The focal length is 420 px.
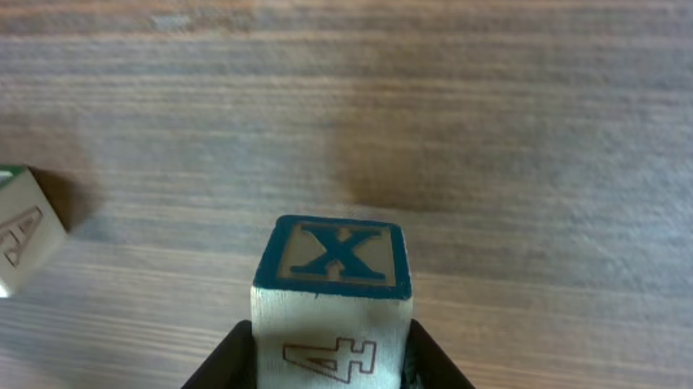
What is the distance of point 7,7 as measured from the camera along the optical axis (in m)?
0.10

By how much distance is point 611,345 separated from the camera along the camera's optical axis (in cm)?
14.4

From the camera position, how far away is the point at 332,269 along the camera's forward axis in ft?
0.27

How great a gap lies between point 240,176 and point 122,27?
0.05 meters

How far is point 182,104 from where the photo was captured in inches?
4.30

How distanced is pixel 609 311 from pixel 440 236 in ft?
0.20

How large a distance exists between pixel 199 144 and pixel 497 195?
0.272 ft

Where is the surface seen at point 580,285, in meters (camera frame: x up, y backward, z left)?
(-0.028, -0.130, -0.071)

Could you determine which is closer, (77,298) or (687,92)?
(687,92)

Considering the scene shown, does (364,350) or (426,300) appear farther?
(426,300)

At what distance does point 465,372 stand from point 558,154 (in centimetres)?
10.1

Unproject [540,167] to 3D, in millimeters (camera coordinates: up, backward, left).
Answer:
(7, -107, -49)

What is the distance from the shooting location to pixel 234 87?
0.10 meters

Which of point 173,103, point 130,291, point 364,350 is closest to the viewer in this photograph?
point 364,350

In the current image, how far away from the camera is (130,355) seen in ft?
0.65

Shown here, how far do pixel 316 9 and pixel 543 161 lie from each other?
0.07 m

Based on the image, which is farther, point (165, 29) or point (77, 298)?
point (77, 298)

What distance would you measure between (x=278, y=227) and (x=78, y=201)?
3.40 inches

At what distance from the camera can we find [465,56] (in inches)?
3.65

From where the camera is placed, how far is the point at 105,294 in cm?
17.0

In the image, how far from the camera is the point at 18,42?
0.343 ft

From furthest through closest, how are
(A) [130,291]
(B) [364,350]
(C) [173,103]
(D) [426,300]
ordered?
(A) [130,291] → (D) [426,300] → (C) [173,103] → (B) [364,350]

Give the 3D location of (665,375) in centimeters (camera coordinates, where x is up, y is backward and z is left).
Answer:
(-6.2, -15.0, -11.0)
